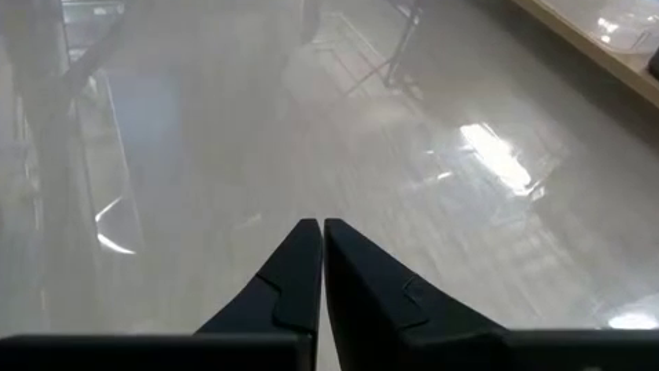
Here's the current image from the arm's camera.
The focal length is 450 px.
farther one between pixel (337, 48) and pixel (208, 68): pixel (337, 48)
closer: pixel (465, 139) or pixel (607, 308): pixel (607, 308)
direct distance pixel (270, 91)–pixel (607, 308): 0.256m
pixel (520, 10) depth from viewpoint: 0.573m
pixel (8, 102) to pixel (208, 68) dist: 0.141m
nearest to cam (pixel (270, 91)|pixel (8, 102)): pixel (8, 102)
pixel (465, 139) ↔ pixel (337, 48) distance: 0.142m
